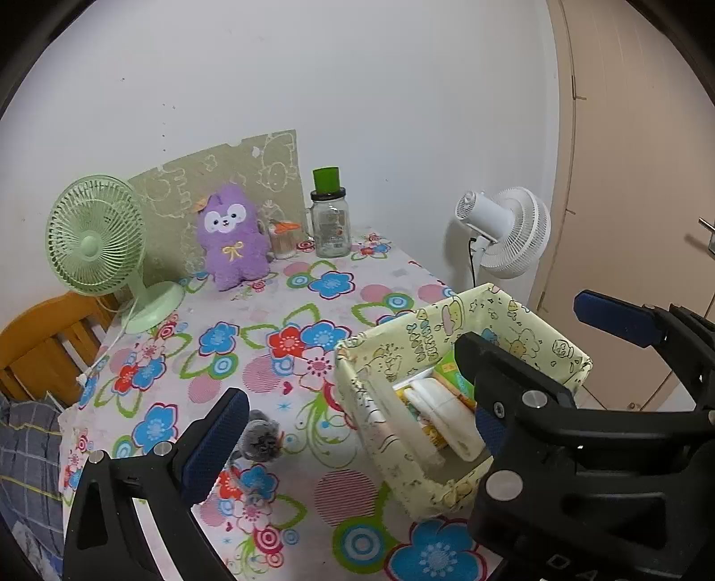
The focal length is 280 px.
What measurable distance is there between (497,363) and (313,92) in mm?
658

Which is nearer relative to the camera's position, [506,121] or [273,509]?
[273,509]

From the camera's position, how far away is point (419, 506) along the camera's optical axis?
13.9 centimetres

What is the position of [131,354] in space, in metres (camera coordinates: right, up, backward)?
(-0.414, -0.076, -0.366)

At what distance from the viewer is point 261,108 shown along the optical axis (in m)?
0.447

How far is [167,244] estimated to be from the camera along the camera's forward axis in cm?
51.9

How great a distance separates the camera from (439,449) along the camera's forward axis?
0.681 feet

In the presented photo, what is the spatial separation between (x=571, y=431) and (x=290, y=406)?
28.9 cm

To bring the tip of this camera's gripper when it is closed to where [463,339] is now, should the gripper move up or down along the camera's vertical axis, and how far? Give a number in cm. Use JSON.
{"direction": "up", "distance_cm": 2.4}

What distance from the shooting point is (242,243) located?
48.8cm

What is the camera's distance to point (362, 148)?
1.945 feet

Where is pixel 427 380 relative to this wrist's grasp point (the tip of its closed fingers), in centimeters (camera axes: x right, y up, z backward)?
(5.8, -2.5, -10.0)

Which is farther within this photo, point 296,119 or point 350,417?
point 296,119

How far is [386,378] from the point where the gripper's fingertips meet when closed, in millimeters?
149

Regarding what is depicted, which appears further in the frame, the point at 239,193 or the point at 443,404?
the point at 239,193

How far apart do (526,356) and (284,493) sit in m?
0.279

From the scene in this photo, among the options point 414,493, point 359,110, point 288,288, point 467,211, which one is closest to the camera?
point 414,493

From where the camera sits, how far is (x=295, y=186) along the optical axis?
0.586 metres

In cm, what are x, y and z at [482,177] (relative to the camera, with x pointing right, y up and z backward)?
(40.6, 44.9, -77.1)

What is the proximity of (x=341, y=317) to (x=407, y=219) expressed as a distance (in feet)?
1.552

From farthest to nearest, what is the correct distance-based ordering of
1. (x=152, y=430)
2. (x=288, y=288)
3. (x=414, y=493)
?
(x=288, y=288) → (x=152, y=430) → (x=414, y=493)

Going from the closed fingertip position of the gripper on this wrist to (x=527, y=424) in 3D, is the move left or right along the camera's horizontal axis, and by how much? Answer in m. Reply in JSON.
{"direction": "right", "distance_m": 0.040}

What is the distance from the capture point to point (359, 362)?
9.63 inches

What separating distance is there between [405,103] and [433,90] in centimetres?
10.5

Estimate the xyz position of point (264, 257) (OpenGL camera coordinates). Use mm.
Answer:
(-194, 111, -524)

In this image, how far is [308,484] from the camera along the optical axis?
21.9cm

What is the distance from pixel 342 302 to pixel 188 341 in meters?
0.268
